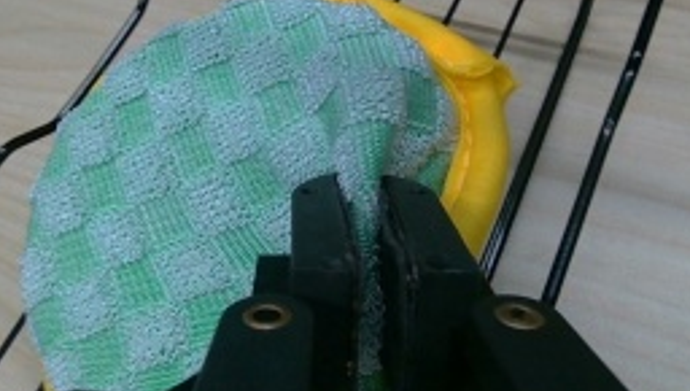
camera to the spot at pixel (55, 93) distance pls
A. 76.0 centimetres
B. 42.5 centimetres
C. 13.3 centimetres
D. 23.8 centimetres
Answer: D.
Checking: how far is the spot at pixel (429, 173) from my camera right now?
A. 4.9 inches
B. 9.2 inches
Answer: A.
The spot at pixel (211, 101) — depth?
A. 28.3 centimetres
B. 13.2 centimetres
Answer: B.
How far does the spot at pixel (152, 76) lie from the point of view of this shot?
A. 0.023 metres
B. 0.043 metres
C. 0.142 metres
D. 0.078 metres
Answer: C.
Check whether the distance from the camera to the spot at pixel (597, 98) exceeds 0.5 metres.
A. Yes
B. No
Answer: B.
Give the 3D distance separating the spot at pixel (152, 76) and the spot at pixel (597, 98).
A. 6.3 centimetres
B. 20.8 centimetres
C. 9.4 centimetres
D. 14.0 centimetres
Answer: D.
